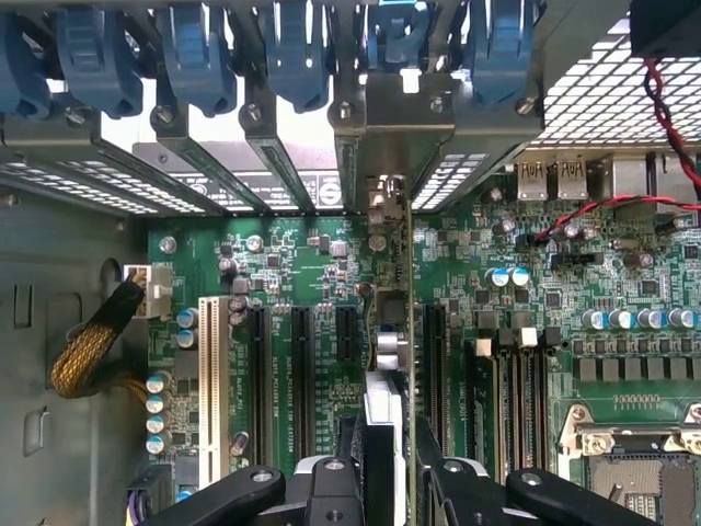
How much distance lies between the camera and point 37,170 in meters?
0.118

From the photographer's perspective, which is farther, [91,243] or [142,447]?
[142,447]

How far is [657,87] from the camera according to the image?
0.090m

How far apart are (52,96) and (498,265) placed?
0.181 metres

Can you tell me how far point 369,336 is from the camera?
205 mm

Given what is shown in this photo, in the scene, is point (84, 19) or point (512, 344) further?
point (512, 344)

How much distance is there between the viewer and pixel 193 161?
117 mm

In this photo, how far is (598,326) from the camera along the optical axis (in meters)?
0.197

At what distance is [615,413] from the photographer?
0.663 feet

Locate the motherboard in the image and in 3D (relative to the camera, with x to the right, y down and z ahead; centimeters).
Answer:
[308, 256], at (-2.0, -0.5, 20.8)

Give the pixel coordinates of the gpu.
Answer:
[392,329]

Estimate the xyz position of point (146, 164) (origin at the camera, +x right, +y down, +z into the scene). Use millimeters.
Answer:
(-58, -29, 122)

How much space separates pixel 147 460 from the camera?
0.204 metres

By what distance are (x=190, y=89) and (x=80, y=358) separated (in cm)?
9.9

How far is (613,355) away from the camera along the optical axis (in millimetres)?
203

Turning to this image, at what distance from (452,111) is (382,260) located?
4.55 inches

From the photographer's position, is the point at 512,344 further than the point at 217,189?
Yes

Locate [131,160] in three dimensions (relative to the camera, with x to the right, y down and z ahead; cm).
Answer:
(-5.9, -2.9, 11.6)

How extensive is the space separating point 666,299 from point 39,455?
0.269 metres
